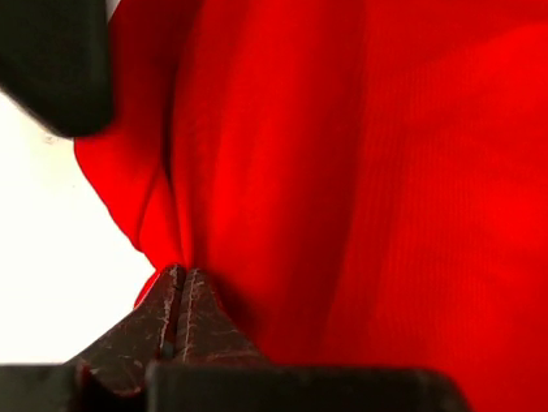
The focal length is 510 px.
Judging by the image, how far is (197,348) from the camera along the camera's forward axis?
0.280ft

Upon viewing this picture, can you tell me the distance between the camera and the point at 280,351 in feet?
0.501

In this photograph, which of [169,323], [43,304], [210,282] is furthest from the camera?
[43,304]

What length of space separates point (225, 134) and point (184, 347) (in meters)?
0.080

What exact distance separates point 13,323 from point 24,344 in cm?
1.3

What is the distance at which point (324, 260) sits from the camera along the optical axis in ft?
0.510

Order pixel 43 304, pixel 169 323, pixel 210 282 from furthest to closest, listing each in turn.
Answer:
pixel 43 304 > pixel 210 282 > pixel 169 323

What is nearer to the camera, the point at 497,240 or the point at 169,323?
the point at 169,323

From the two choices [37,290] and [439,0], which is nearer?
[439,0]

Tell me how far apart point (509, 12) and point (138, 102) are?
0.103 meters

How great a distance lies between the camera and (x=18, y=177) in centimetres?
24.4

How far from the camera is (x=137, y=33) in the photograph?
0.156 m

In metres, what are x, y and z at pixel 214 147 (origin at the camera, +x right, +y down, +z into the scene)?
(-0.018, -0.017, 0.153)

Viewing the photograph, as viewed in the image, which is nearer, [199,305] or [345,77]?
[199,305]

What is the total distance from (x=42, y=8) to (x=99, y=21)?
11 mm

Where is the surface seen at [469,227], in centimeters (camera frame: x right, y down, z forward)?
(5.3, 0.6, 14.9)

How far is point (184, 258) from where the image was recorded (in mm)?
147

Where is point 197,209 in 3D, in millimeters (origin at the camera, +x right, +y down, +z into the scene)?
(-23, 1, 149)

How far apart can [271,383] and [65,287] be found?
0.750 ft

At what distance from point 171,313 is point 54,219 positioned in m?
0.156

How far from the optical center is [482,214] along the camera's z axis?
0.147 metres

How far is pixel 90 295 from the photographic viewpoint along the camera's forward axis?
9.04 inches

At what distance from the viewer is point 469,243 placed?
0.149 m
